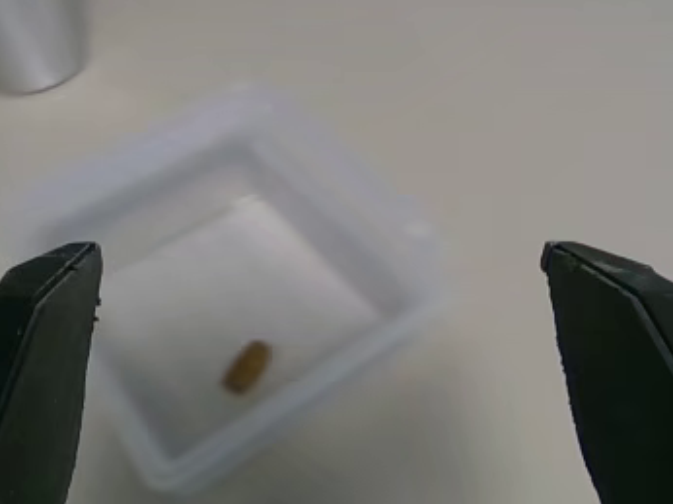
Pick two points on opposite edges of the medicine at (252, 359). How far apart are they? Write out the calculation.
Real span: about 1.9 cm
Endpoints: (232, 391), (264, 342)
Apparent span = sqrt((264 - 232)^2 + (391 - 342)^2) = 59 px
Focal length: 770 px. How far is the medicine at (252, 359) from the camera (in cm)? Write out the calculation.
Distance = focal length * real span / apparent span = 770 * 1.9 / 59 = 24.8 cm
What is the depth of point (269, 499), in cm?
21.2
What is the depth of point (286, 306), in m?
0.265
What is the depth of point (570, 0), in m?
0.366
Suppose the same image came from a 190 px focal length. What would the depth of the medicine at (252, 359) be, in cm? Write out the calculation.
Distance = focal length * real span / apparent span = 190 * 1.9 / 59 = 6.1 cm
